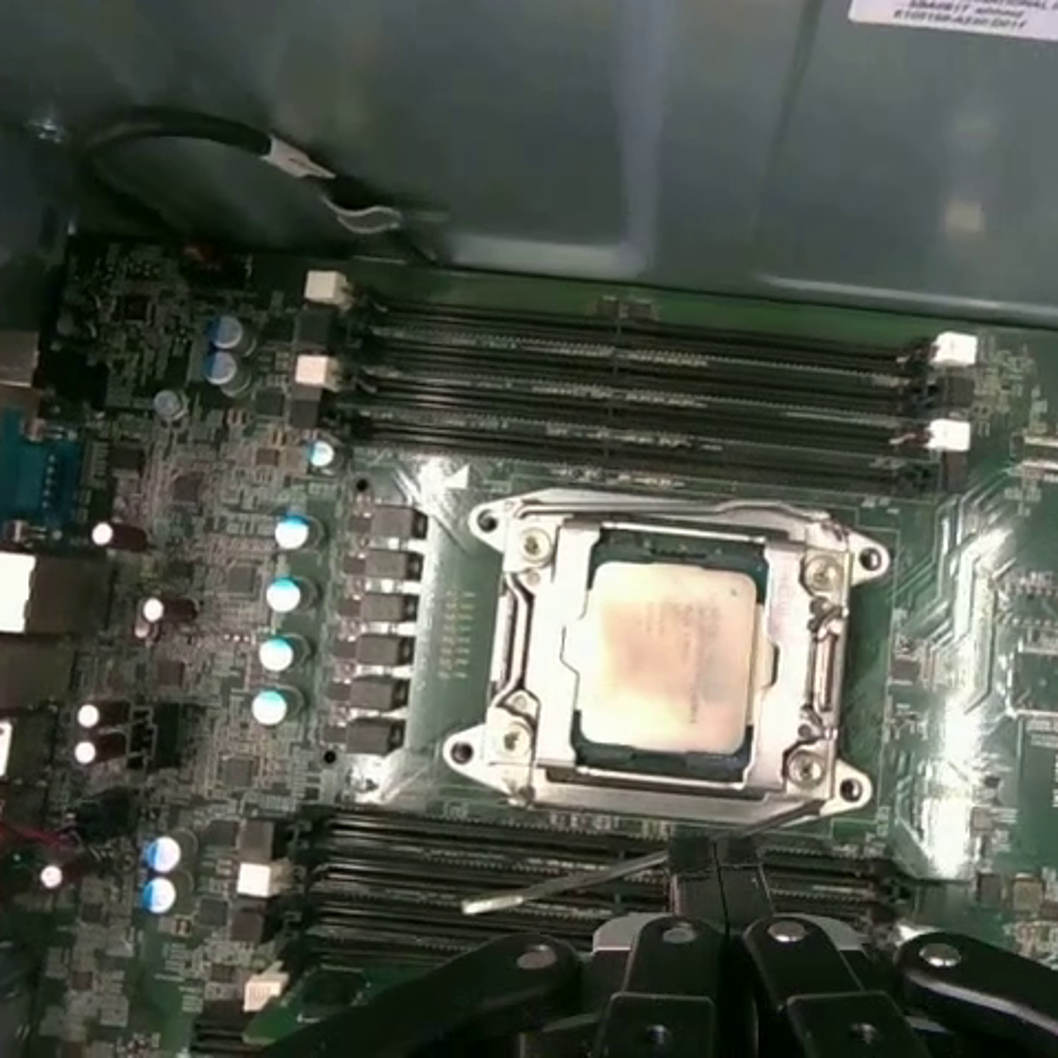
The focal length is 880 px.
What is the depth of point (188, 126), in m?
0.161
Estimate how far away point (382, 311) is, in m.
0.213
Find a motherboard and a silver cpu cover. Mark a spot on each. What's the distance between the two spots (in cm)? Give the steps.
Motherboard: pixel (514, 578), depth: about 21.0 cm
Silver cpu cover: pixel (666, 677), depth: about 20.4 cm
Gap across the image: about 4.3 cm
Depth gap = 21.0 - 20.4 = 0.6 cm
Straight-line distance = sqrt(gap across the image^2 + depth gap^2) = sqrt(4.3^2 + 0.6^2) = 4.3 cm
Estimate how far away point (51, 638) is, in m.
0.200
